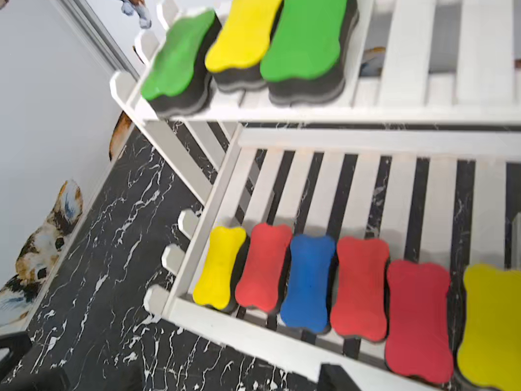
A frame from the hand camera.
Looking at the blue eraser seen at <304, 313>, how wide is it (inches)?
1.2 inches.
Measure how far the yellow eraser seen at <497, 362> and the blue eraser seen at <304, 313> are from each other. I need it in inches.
4.5 inches.
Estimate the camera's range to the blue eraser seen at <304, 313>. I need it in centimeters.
24.6 centimeters.
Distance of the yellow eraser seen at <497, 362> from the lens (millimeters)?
192 millimeters.
